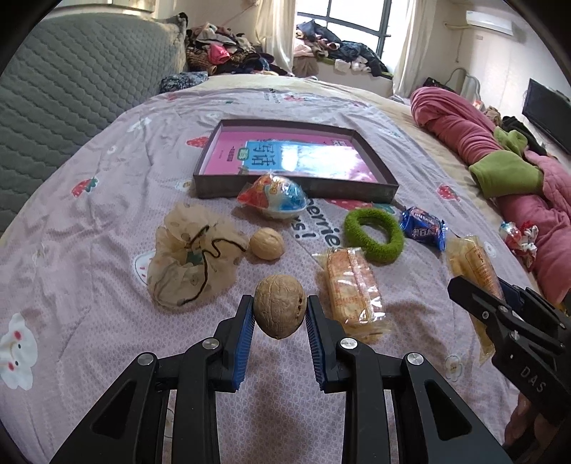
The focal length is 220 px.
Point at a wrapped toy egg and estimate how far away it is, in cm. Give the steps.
Position in the image: (276, 196)
Endpoints: (252, 184), (302, 210)
Size in pixels = sqrt((302 - 252)^2 + (210 - 184)^2) = 56 px
Physical size ≈ 6.5 cm
Distance = focal length * physical size / size in pixels = 220 * 6.5 / 56 = 25.5 cm
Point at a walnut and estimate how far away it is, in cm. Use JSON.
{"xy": [279, 310], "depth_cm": 10.1}
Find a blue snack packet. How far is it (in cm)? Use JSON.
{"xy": [424, 227], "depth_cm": 24.3}
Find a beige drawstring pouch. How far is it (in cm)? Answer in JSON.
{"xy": [193, 255], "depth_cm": 17.5}
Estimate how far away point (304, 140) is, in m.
0.42
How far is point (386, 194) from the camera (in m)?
0.30
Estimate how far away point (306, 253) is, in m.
0.23
